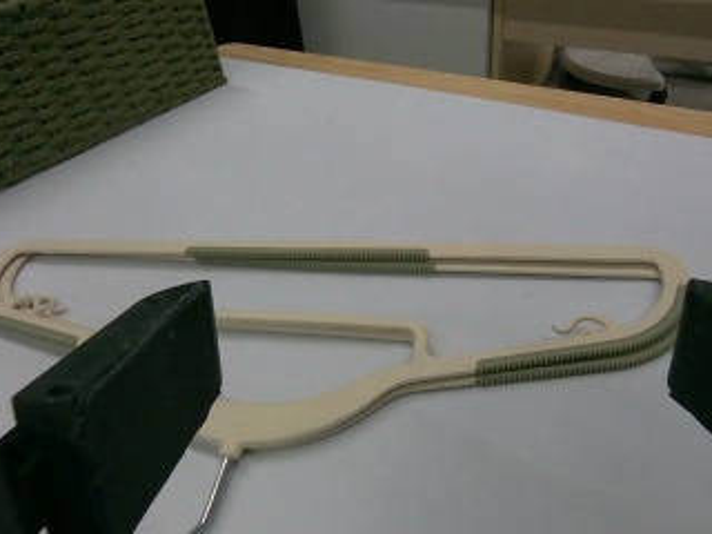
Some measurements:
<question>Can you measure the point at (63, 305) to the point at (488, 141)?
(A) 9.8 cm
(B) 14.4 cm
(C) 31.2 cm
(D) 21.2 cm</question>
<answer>(C) 31.2 cm</answer>
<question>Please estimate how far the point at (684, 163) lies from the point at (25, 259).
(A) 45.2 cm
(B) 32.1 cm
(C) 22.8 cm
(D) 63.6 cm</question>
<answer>(A) 45.2 cm</answer>
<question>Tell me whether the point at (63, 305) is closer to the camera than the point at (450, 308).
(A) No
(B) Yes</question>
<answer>(A) No</answer>
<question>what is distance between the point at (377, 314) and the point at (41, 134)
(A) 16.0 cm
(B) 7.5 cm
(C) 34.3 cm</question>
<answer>(C) 34.3 cm</answer>
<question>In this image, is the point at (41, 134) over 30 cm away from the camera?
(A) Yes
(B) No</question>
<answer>(A) Yes</answer>
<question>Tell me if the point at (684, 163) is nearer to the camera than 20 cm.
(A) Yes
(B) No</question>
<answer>(B) No</answer>
